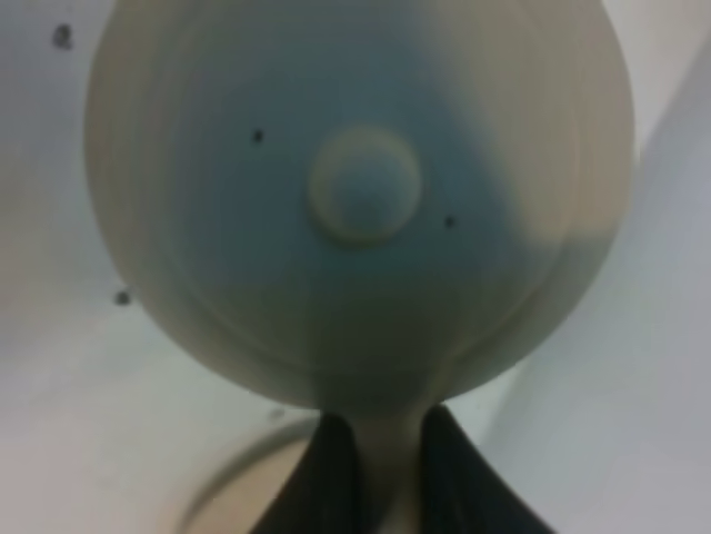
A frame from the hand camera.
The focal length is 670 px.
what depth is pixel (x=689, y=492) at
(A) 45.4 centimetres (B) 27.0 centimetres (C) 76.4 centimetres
(A)
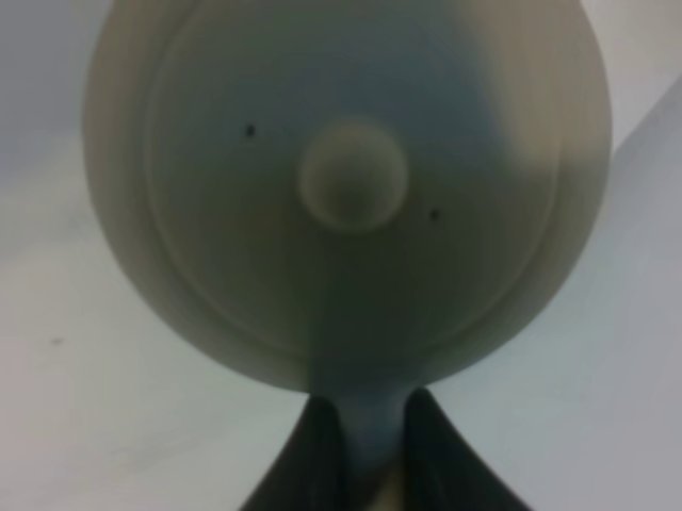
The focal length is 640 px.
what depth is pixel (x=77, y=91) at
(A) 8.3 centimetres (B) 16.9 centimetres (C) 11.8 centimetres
(B)
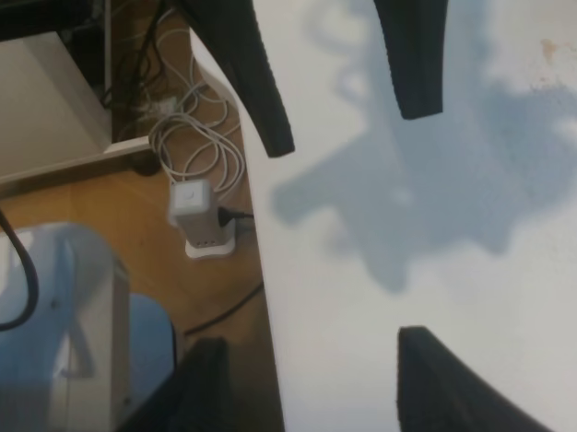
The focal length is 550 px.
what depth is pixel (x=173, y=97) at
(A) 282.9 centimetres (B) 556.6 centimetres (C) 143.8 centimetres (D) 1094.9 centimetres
(C)
